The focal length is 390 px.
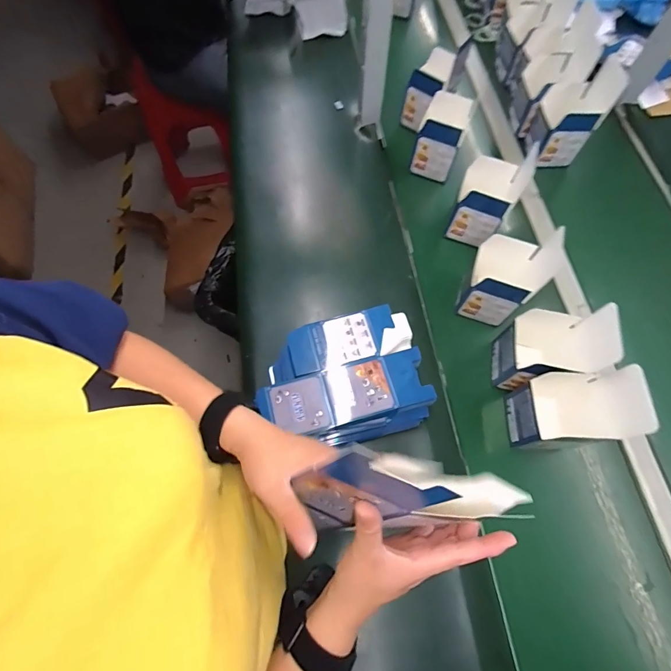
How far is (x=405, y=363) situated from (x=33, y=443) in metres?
0.435

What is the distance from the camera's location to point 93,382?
0.236 meters

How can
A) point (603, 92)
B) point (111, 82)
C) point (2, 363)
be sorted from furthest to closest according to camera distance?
point (111, 82) → point (603, 92) → point (2, 363)

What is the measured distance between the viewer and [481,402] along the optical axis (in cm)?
64.7

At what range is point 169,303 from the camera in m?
1.406

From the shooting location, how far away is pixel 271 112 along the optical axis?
2.774 ft

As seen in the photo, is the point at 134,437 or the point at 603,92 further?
the point at 603,92

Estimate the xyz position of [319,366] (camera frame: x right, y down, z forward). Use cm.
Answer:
(-2.2, 4.5, 55.7)

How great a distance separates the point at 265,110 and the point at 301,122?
84 millimetres

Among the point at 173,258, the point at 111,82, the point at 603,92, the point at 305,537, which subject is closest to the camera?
the point at 305,537

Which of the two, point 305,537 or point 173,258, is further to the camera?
point 173,258

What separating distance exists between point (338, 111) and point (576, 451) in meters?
0.793

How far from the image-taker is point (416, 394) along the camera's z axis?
53.2 cm

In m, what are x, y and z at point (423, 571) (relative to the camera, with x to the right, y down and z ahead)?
(0.069, 0.182, 0.298)

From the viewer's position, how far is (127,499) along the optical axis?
0.219 meters

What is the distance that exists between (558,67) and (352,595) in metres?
0.918

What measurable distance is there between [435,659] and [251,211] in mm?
747

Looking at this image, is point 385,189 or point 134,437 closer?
point 134,437

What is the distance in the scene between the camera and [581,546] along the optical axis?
0.536 meters

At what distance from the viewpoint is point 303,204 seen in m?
0.741

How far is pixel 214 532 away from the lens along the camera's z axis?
0.858 ft

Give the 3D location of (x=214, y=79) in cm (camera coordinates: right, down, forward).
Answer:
(-35.6, -76.0, 114.3)

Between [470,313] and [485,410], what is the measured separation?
0.540 ft
